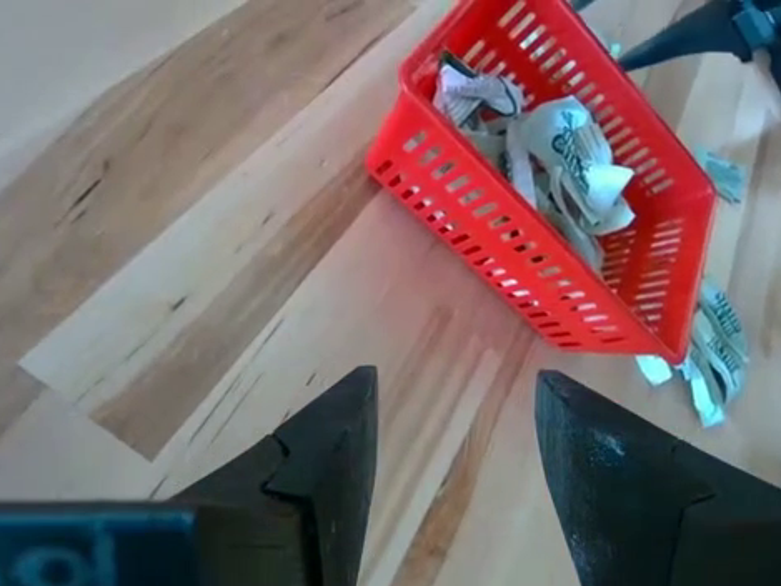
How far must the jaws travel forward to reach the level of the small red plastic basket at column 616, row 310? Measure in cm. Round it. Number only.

9

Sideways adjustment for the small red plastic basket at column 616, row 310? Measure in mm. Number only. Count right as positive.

64

